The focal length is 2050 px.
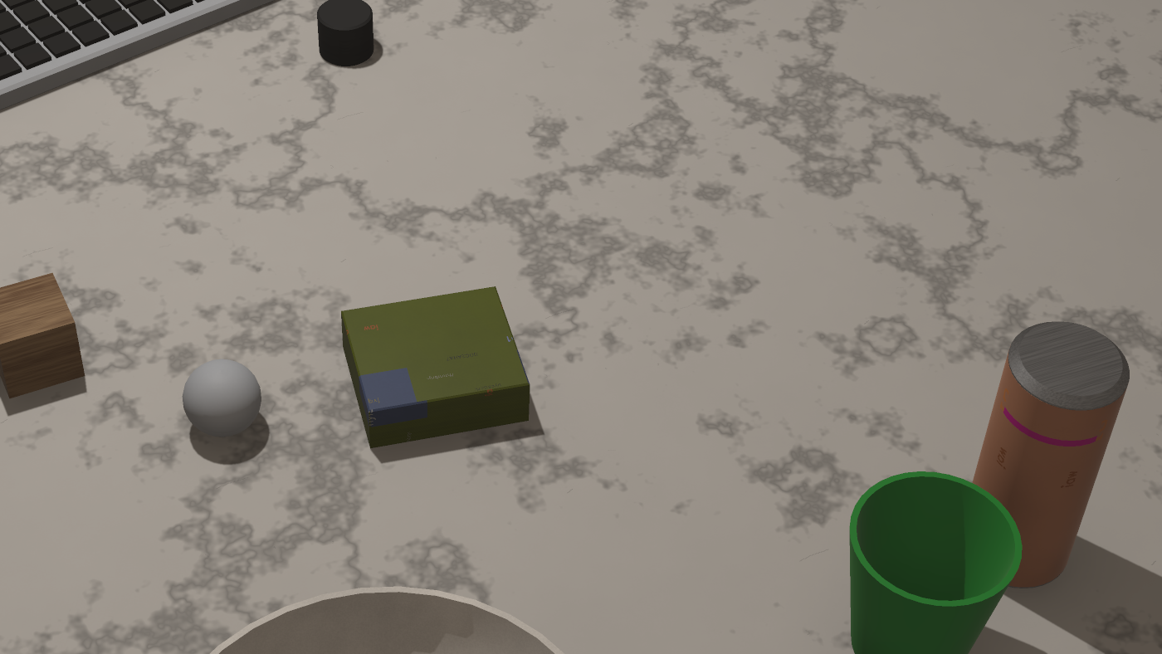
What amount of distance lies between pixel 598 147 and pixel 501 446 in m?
0.238

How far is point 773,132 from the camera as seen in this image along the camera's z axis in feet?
3.959

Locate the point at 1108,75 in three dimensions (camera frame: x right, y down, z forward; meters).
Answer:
(0.324, -0.154, 1.259)

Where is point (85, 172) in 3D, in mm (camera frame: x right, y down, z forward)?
(-279, -87, 1156)

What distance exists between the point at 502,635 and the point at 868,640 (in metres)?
0.167

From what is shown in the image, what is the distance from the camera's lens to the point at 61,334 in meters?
1.020

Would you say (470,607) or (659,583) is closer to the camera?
(470,607)

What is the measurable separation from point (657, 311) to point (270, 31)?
0.328 metres

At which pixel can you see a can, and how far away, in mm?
[1051,438], 897 mm

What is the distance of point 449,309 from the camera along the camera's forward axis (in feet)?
3.450

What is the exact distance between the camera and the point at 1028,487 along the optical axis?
3.024 feet

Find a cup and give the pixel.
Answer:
(927,559)

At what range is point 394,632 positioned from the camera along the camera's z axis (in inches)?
35.06

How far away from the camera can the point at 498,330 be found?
1042 millimetres

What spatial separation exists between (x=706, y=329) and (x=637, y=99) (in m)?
0.195

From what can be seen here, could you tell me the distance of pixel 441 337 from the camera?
3.403 feet

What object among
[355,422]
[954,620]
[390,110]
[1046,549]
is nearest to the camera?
[954,620]

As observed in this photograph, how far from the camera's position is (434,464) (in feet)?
3.329

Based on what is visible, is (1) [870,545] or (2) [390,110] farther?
(2) [390,110]
